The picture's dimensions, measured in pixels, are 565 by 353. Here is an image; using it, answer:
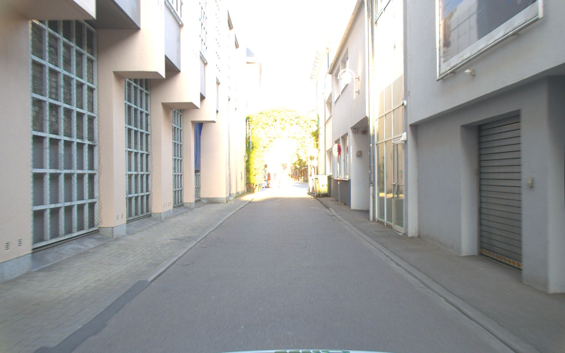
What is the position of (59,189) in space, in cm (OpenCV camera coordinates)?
(-425, 28, 888)

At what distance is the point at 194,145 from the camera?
21.1 m

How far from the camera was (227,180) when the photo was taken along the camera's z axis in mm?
25081

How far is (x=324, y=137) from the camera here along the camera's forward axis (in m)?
35.7

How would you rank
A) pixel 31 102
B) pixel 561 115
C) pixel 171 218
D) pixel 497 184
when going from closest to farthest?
1. pixel 561 115
2. pixel 31 102
3. pixel 497 184
4. pixel 171 218

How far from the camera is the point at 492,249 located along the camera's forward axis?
8.43m

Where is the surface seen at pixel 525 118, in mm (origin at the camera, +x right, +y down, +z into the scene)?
(3258, -719, 6488)

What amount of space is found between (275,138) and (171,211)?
2540 cm

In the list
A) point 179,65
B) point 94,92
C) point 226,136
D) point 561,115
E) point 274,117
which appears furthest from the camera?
point 274,117

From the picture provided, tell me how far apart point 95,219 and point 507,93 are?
28.4 ft

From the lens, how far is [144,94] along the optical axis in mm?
14496

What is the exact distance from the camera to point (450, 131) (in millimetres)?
9374

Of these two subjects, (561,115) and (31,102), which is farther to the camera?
(31,102)

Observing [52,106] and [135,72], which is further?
[135,72]

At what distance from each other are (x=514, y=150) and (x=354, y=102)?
1218 centimetres

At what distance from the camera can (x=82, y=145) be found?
10021 mm

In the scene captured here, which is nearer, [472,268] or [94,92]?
[472,268]

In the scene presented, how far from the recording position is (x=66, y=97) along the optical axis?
367 inches

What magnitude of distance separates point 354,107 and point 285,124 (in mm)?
21048

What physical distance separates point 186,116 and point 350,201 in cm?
786

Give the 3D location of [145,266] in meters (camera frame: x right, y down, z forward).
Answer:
(-2.32, 1.46, 7.82)

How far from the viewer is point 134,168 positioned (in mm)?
13384

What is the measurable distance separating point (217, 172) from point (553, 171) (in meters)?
20.1
